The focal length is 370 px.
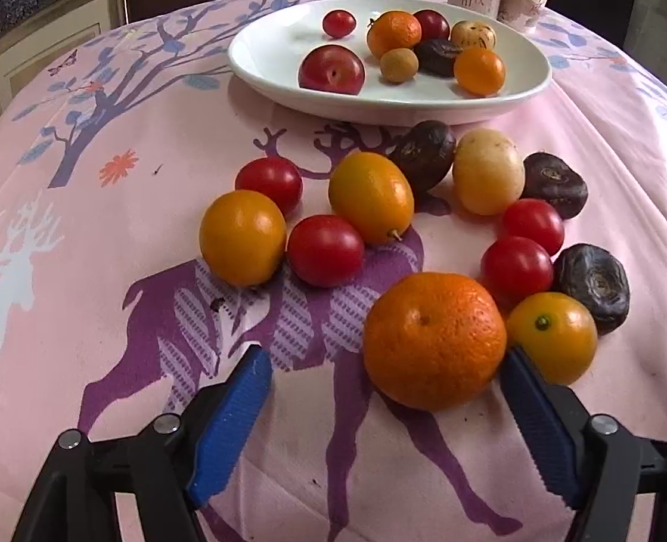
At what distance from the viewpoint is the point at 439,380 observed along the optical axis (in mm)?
101

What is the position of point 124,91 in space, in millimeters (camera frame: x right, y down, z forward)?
(-209, -167, 282)

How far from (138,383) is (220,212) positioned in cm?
7.9

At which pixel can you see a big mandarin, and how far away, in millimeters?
(434,341), 101 millimeters

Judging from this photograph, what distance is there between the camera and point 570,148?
20.6 cm

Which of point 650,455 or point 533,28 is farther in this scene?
point 533,28

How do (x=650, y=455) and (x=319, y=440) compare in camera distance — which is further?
(x=319, y=440)

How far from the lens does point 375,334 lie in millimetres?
110

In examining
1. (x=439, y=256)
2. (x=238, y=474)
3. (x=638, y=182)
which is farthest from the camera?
(x=638, y=182)

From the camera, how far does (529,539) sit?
87mm

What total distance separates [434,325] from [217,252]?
0.084m

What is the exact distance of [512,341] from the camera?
0.112m

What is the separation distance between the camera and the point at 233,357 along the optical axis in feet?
0.457

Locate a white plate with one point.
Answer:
(270, 70)

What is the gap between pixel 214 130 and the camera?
223 millimetres

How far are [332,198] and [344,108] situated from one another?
62mm

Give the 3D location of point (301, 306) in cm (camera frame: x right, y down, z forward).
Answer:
(-1.3, 1.4, 15.1)

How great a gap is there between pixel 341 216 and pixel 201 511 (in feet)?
0.422

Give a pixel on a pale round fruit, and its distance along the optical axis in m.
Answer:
(487, 172), 0.150 m

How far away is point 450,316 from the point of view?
0.339 ft
